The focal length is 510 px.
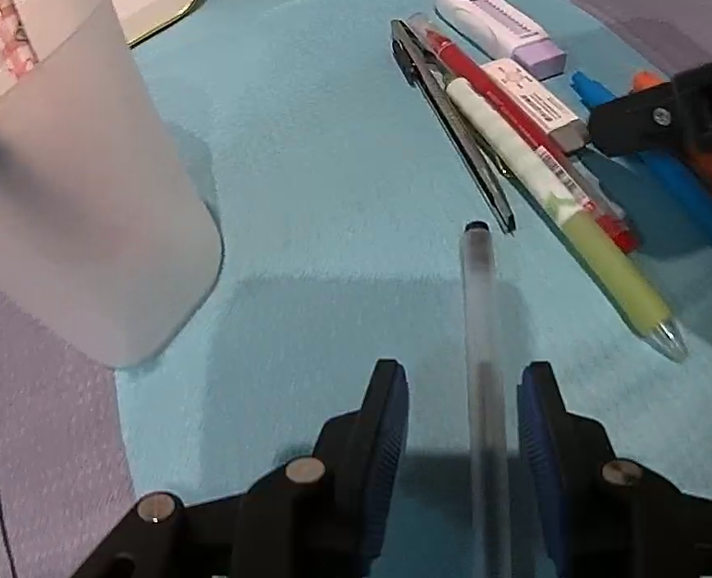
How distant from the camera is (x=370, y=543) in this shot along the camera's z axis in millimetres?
75

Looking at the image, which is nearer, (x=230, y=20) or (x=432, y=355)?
(x=432, y=355)

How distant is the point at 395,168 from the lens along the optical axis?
17.3cm

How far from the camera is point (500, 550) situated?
107mm

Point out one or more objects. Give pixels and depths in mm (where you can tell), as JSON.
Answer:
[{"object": "clear pen", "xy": [480, 354]}, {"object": "teal mat", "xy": [303, 59], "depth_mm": 216}, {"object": "frosted cup", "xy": [57, 207], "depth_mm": 99}]

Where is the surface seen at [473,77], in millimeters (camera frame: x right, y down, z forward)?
(43, -81, 177)

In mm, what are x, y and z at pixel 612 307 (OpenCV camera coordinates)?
(74, 6, 132)

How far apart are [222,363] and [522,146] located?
11.7cm

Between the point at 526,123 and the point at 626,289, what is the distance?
70mm

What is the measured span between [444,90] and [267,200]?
0.079 metres

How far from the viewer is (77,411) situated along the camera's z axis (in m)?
0.146

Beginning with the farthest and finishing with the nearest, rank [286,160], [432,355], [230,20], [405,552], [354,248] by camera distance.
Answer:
[230,20], [286,160], [354,248], [432,355], [405,552]

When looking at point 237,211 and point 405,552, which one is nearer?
point 405,552

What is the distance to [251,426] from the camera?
0.135 metres

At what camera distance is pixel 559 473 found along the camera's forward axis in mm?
76

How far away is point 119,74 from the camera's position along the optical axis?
10.0cm

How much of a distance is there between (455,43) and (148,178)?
0.457 ft

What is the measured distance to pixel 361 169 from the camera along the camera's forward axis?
0.175 metres
